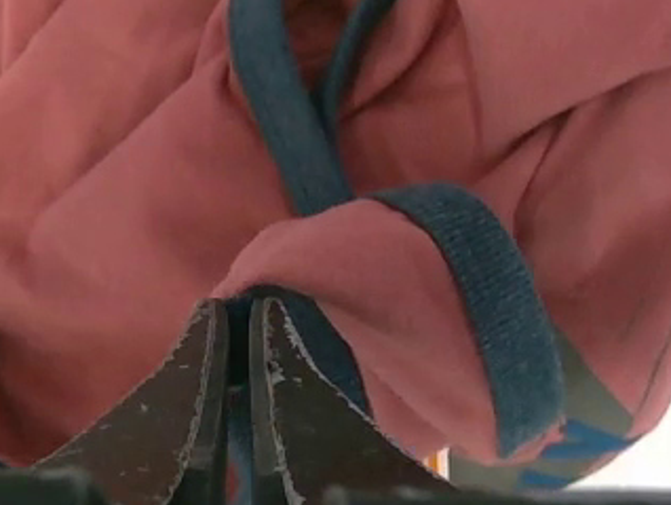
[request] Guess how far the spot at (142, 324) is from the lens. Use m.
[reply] Roughly 0.209 m
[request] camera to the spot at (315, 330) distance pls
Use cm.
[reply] Roughly 15.5 cm
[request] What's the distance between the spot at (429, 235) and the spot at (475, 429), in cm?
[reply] Roughly 4.1 cm
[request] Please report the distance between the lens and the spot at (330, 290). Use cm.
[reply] Roughly 15.5 cm
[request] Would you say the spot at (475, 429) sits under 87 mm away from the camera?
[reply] No
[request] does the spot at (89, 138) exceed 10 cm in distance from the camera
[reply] Yes
